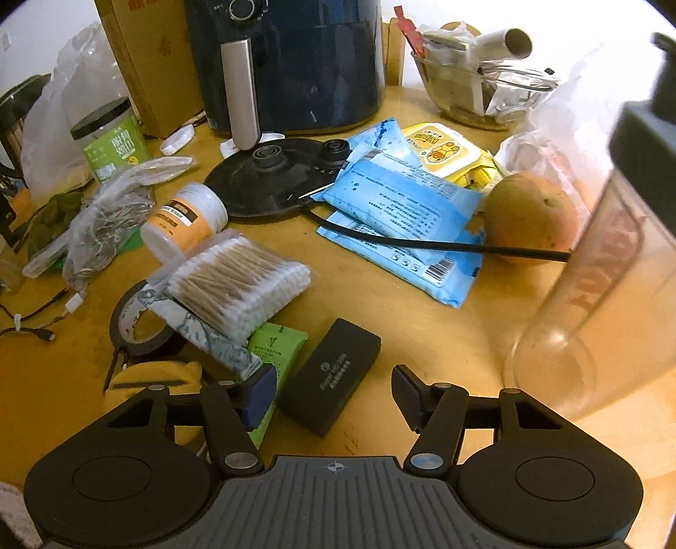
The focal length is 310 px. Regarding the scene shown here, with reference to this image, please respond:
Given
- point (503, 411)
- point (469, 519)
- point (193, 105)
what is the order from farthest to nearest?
point (193, 105) → point (503, 411) → point (469, 519)

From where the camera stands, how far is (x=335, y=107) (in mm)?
328

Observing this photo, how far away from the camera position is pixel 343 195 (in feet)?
0.778

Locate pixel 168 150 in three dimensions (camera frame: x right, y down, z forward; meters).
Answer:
(-0.234, -0.222, 0.376)

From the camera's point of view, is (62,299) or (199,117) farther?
(199,117)

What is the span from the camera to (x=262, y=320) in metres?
0.192

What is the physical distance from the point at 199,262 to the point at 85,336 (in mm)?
137

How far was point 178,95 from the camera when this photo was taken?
0.387 metres

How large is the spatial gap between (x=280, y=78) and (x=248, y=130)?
0.253 ft

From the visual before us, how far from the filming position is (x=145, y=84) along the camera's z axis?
324 millimetres

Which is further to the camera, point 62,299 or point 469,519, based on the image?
point 62,299

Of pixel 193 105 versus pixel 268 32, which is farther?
pixel 193 105

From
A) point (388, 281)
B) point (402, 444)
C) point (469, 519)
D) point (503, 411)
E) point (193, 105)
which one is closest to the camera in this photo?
point (469, 519)

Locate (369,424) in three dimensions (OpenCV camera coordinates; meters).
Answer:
(0.019, 0.065, 0.170)

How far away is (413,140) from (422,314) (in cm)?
18.2

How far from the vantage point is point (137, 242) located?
27.7 centimetres

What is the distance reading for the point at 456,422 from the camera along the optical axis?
7.4cm

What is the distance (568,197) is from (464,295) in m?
0.111

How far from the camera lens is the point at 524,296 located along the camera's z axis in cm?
20.8

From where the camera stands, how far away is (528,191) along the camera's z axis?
0.183 metres

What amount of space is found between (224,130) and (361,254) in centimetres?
28.5

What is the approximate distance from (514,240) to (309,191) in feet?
0.555

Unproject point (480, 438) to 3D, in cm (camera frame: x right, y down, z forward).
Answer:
(7.7, 6.9, 14.8)
